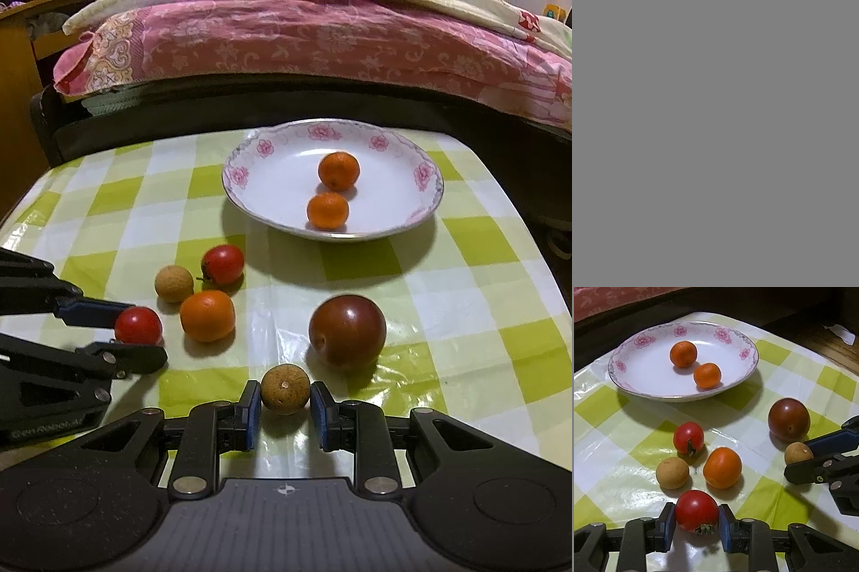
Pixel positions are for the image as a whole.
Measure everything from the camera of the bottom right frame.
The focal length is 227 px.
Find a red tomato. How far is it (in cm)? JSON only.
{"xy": [696, 510], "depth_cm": 13.7}
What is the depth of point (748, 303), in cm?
48.0
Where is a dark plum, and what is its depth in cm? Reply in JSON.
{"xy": [789, 420], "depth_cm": 18.9}
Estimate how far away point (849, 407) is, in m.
0.24
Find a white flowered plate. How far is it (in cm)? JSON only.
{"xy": [646, 378], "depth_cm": 26.4}
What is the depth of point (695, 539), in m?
0.16
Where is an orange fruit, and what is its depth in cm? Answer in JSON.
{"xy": [722, 467], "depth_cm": 17.2}
